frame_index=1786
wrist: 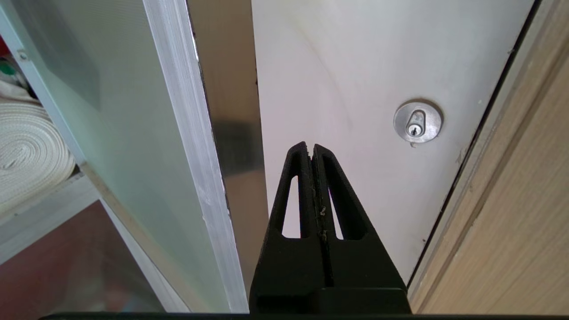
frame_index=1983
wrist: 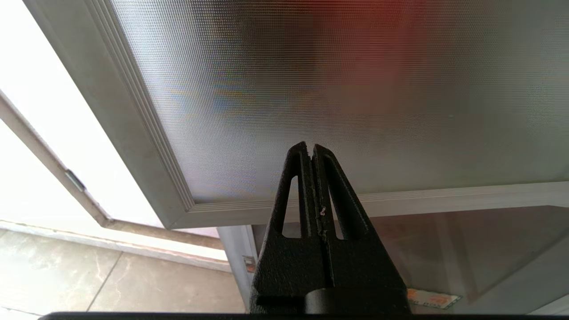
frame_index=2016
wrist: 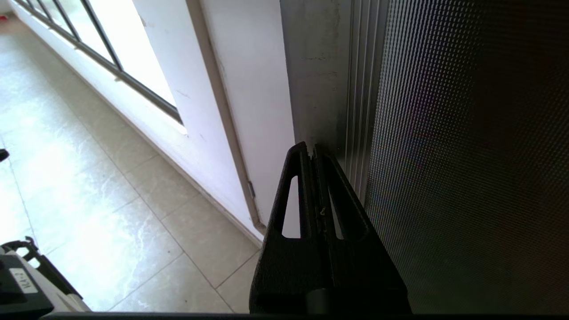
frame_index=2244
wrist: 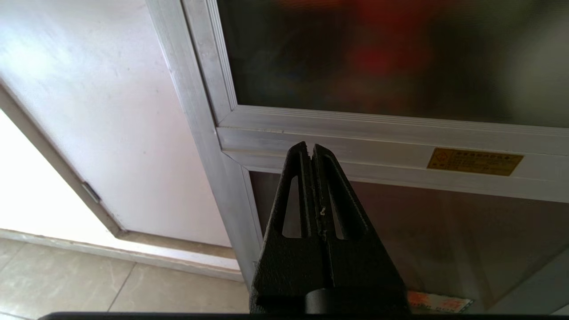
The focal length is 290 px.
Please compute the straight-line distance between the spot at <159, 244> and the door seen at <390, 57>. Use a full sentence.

A straight line from the spot at <159, 244> to the door seen at <390, 57> would be 1123mm long.

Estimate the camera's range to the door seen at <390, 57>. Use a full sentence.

From the lens, the door seen at <390, 57> is about 273mm away.

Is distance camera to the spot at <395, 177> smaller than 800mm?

yep

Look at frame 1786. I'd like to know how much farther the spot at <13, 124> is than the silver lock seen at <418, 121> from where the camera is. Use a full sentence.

The spot at <13, 124> is more remote from the camera than the silver lock seen at <418, 121> by 222mm.

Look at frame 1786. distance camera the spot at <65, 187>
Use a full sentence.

The spot at <65, 187> lies at roughly 603mm from the camera.

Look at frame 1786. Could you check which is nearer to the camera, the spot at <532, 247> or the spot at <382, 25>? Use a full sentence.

The nearer to the camera, of the spot at <532, 247> and the spot at <382, 25>, is the spot at <532, 247>.

